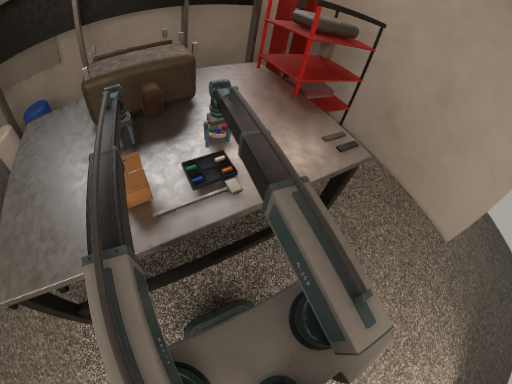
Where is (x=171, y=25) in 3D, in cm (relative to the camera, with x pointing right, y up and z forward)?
(-111.1, 218.9, 219.0)

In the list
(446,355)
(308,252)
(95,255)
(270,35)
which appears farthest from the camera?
(270,35)

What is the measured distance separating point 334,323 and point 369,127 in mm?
2880

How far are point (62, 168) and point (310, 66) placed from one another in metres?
2.040

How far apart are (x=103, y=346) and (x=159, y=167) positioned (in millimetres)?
888

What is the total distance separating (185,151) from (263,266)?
3.351ft

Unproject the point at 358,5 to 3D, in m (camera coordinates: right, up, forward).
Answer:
(1.277, 2.323, 1.855)

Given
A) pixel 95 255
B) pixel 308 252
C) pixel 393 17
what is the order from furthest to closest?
pixel 393 17 > pixel 308 252 > pixel 95 255

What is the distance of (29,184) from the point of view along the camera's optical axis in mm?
778

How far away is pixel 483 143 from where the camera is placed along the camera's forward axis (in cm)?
131.8

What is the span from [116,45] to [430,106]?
3.778 metres

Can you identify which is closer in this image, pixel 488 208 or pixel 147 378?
pixel 147 378

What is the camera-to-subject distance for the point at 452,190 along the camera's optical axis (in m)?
1.794

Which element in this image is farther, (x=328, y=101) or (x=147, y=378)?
(x=328, y=101)

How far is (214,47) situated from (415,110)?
2843 mm

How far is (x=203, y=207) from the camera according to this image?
2.925 ft

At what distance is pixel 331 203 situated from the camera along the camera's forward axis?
1.643 meters

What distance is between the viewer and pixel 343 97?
2.762 metres

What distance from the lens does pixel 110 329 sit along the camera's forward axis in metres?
0.193

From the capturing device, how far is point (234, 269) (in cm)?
155.8

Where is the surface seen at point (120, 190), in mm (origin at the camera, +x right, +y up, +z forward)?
(-267, 3, 382)

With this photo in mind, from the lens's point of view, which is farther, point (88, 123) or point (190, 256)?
point (190, 256)

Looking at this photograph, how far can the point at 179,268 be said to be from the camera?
123.0 cm
